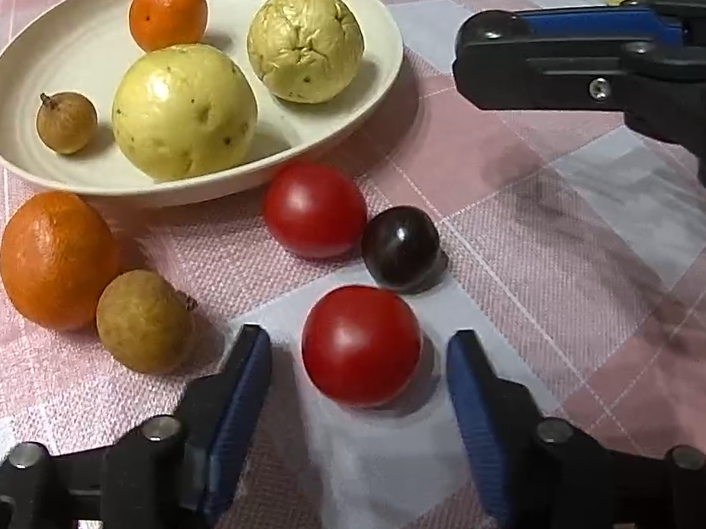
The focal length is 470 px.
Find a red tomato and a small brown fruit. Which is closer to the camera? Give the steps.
Red tomato: at (359, 333), depth ≈ 11.1 cm
Small brown fruit: at (66, 120), depth ≈ 15.5 cm
Comparison: 11.1 < 15.5
Closer: red tomato
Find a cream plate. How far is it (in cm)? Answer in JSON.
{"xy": [79, 47], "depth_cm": 21.6}
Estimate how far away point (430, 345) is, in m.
0.14
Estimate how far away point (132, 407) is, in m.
0.12
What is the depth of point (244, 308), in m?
0.14
